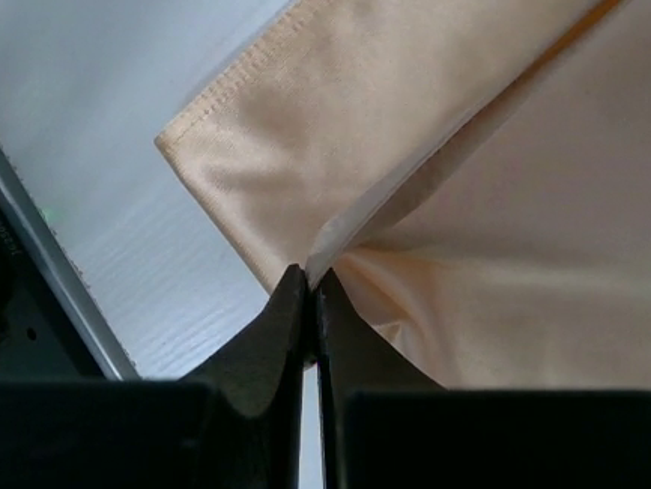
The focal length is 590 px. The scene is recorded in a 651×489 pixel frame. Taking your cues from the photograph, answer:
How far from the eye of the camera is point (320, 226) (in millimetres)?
197

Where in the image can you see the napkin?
(558,145)

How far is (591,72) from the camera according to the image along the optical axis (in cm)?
15.1

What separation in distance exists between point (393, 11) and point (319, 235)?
74 millimetres

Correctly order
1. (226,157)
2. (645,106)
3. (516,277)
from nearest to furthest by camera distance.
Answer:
1. (645,106)
2. (516,277)
3. (226,157)

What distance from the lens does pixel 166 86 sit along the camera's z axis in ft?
0.687

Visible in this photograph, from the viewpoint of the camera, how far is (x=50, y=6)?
0.722 ft

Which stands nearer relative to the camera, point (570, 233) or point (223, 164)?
point (570, 233)

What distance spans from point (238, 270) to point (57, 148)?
0.096 metres

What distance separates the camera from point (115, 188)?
0.775 feet

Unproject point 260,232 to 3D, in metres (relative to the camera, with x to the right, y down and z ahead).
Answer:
(-0.023, -0.004, 0.210)

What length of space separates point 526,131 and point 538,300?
50 mm

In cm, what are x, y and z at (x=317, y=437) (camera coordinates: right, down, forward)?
(-0.1, 1.4, 4.5)

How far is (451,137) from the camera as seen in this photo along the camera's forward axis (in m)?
0.169

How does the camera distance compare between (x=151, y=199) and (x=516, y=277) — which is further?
(x=151, y=199)

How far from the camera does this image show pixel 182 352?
0.820 feet

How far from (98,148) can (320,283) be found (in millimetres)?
145

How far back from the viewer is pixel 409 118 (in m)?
0.174
